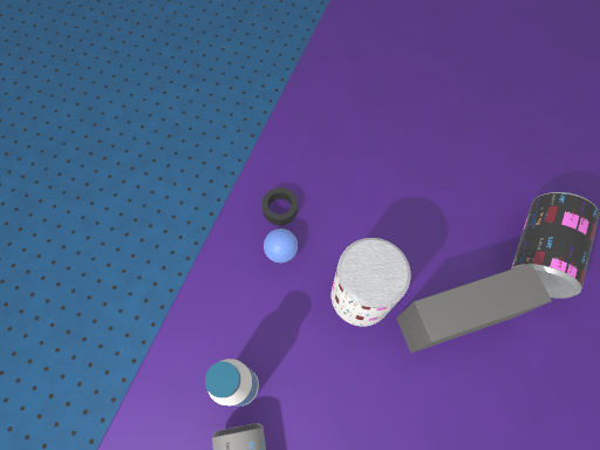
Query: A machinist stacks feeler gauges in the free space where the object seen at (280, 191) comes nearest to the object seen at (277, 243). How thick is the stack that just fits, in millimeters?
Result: 16
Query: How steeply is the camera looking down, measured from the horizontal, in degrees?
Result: 67
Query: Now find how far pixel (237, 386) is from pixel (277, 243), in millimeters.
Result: 186
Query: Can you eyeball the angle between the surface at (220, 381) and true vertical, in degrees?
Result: 90
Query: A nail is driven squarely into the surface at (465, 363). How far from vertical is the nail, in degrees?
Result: 0
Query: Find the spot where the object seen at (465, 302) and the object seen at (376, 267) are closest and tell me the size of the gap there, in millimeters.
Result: 12
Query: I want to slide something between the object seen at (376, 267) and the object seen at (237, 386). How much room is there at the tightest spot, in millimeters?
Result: 119
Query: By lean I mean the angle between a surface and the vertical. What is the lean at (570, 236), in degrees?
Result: 88
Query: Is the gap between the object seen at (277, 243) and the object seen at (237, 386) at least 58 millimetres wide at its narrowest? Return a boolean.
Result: true
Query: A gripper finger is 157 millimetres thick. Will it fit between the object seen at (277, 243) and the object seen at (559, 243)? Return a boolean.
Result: true
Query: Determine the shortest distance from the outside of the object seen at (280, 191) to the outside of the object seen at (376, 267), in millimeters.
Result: 97
